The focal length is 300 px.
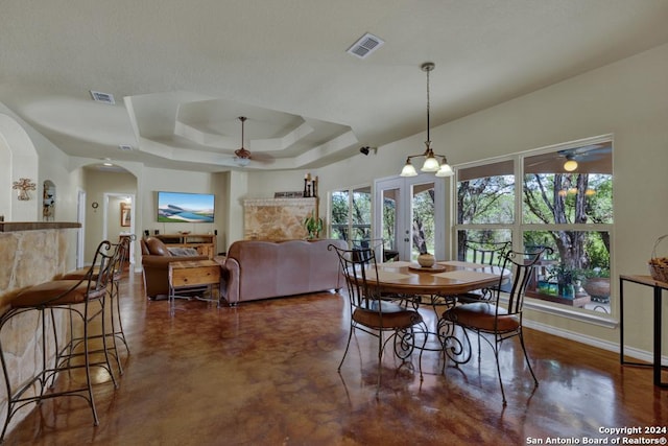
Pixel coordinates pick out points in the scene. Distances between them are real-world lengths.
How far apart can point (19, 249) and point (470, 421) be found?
9.02ft

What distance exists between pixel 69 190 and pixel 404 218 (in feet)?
23.5

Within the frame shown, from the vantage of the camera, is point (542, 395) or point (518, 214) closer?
point (542, 395)

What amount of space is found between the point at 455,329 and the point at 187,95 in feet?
14.6

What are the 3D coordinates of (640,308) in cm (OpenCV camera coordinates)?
(267, 75, 265)

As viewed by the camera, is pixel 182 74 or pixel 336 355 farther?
pixel 182 74

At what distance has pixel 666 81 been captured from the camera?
254 centimetres

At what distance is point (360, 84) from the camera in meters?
3.33

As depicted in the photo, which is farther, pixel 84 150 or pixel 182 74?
pixel 84 150

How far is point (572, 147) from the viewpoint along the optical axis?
319 cm

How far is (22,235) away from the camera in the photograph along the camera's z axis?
5.77 feet

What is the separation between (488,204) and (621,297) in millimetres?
1768

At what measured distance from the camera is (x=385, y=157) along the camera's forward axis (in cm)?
561

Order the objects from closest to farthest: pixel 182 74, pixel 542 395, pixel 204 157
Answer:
pixel 542 395
pixel 182 74
pixel 204 157

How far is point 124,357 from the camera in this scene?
8.32 ft

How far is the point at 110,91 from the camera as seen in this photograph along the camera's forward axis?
340 centimetres

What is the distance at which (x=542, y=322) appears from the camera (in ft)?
10.9

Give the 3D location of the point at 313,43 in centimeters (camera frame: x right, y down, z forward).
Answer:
(-17, -153, 259)

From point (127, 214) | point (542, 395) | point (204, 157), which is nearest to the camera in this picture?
point (542, 395)

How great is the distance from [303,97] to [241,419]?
130 inches

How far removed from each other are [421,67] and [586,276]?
2690 mm

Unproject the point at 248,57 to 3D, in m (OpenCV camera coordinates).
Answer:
(-0.79, -1.53, 2.81)

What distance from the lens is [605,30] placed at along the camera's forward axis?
238 centimetres
